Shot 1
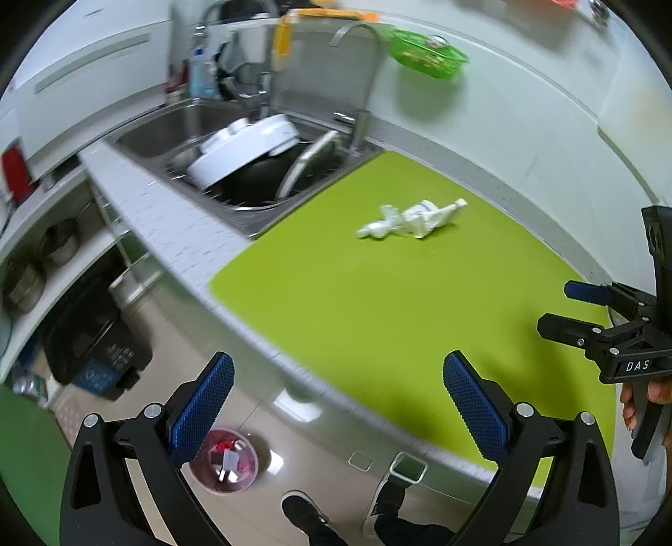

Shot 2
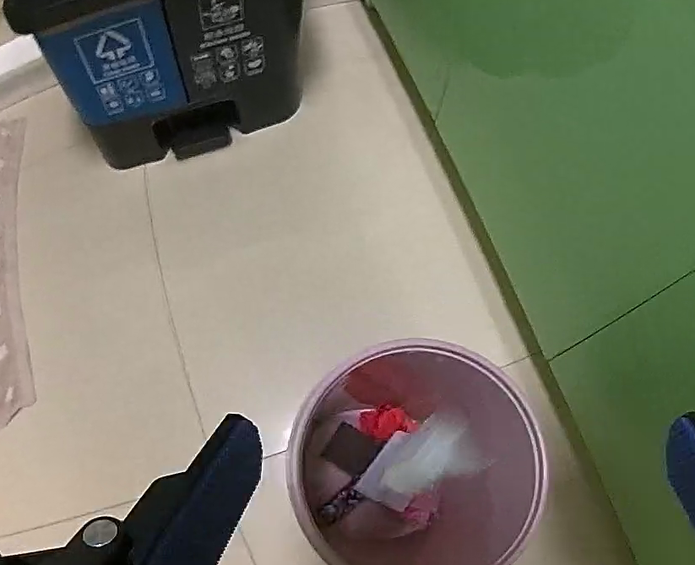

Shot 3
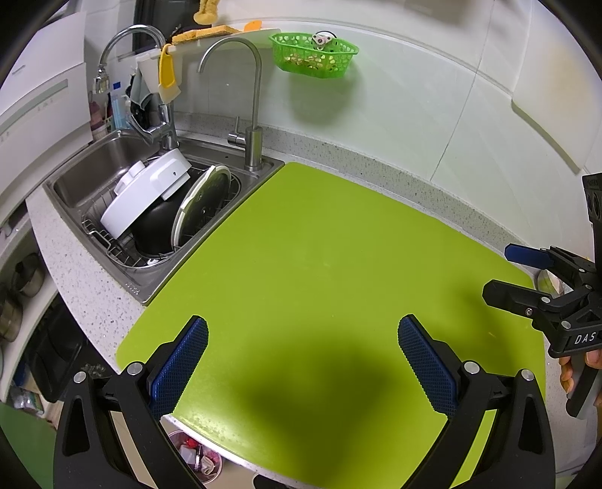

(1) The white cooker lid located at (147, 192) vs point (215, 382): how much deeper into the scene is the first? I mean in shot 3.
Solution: around 10.5 cm
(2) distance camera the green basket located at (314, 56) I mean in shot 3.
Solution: around 26.6 cm
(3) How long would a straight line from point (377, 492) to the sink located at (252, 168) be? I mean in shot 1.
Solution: around 109.6 cm
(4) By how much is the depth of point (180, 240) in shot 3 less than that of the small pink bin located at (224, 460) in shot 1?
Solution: 34.9 cm
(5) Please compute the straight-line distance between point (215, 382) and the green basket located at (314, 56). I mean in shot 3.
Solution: around 46.2 cm
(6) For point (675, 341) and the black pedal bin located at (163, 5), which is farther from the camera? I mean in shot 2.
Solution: the black pedal bin located at (163, 5)
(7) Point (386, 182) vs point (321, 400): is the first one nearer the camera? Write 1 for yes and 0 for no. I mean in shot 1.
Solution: 0
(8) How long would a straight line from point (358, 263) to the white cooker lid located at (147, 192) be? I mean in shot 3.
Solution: around 35.5 cm
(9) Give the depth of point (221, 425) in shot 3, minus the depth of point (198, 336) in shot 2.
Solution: -53.4 cm
